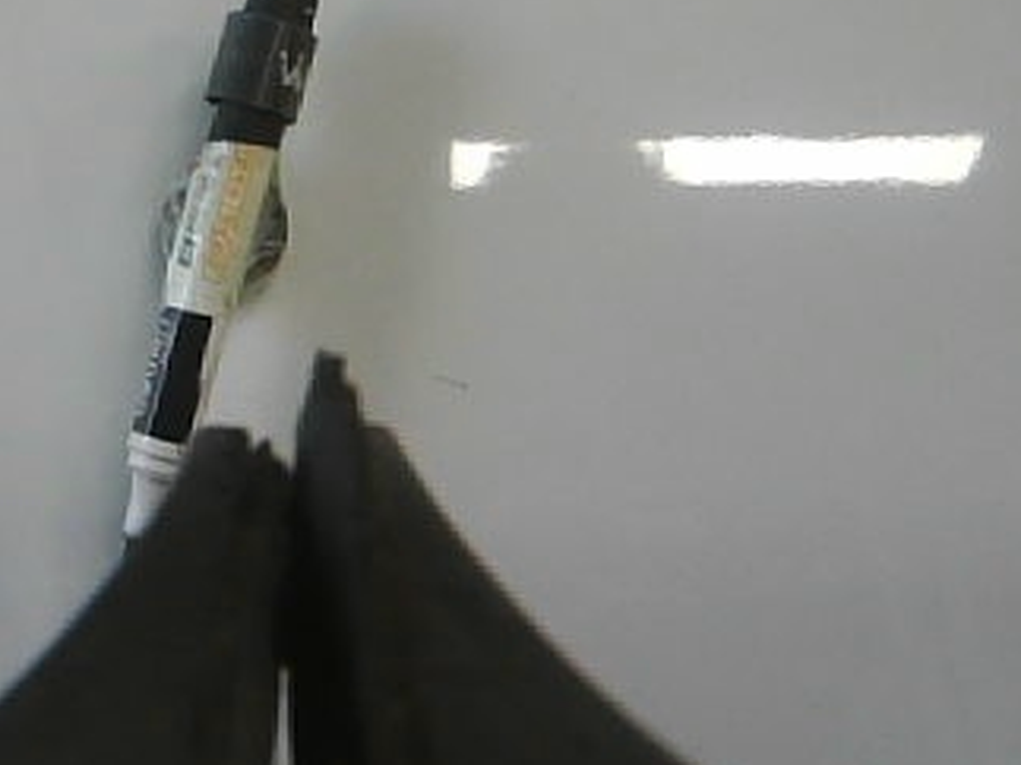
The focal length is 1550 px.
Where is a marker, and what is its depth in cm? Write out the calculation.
Position in the image: (267, 45)
Opposite edges: (172, 240), (248, 262)
Apparent size = sqrt((248 - 172)^2 + (262 - 240)^2) = 79 px
Real size ≈ 1.8 cm
Depth = focal length * real size / apparent size = 1550 * 1.8 / 79 = 35.3 cm
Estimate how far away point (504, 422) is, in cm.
35.9
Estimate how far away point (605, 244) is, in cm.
36.2
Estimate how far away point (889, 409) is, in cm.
35.4
